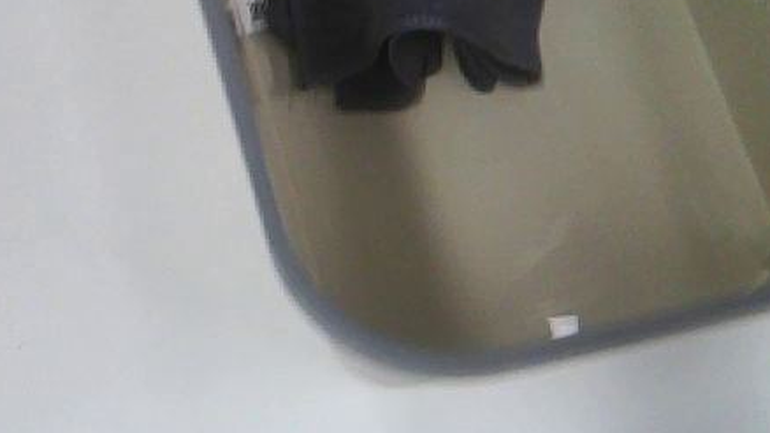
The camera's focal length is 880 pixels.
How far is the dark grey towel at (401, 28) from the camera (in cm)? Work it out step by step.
Real size ~ 13.0 cm
Endpoints: (268, 28), (538, 28)
Apparent size = 538 - 268 = 270 px
Depth = focal length * real size / apparent size = 880 * 13.0 / 270 = 42.4 cm
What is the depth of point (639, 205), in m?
0.43
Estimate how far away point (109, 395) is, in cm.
42.7
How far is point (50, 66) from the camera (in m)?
0.45
